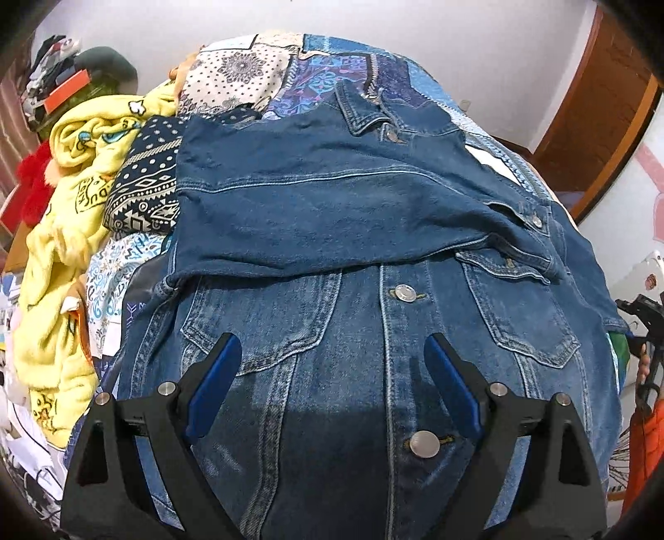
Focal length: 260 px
Work out how far the patchwork bedspread at (291, 71) is from the camera's viewpoint. Use centimetres.
about 45 cm
please estimate depth for the navy patterned cloth at (145, 183)
Use centimetres.
about 24 cm
Which is closer to the camera if you compare point (310, 165) and the blue denim jacket at (353, 258)?
the blue denim jacket at (353, 258)
What depth does the camera see point (497, 97) at? Use centimetres.
about 123 cm
